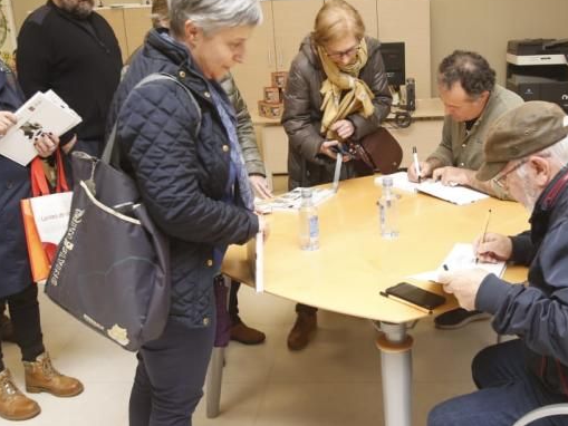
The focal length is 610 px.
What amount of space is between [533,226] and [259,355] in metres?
1.64

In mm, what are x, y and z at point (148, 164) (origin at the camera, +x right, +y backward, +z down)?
(-295, -1386, -110)

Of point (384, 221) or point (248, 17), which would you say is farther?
point (384, 221)

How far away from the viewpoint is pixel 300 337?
9.25 feet

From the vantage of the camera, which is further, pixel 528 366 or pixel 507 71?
pixel 507 71

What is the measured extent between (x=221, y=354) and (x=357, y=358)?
64 centimetres

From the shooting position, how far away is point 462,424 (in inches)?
58.8

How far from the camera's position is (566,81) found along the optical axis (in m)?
4.44

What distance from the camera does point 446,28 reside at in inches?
203

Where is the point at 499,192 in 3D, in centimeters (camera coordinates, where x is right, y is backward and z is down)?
(81, -222, -8)

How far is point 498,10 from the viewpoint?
5.01m

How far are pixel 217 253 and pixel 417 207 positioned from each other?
868 millimetres

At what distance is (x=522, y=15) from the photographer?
16.4 feet

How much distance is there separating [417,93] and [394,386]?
13.1 feet

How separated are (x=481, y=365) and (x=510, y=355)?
3.7 inches

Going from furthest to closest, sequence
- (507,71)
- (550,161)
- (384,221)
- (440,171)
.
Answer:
(507,71) → (440,171) → (384,221) → (550,161)

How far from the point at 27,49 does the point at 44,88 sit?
182 millimetres

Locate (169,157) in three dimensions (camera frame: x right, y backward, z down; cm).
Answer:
(-25, -138, -13)

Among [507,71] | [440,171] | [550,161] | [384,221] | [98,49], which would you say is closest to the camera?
[550,161]

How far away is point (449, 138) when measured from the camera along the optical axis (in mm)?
2611

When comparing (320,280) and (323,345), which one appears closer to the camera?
(320,280)

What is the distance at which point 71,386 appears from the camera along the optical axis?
8.71 feet

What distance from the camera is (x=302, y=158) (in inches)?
106
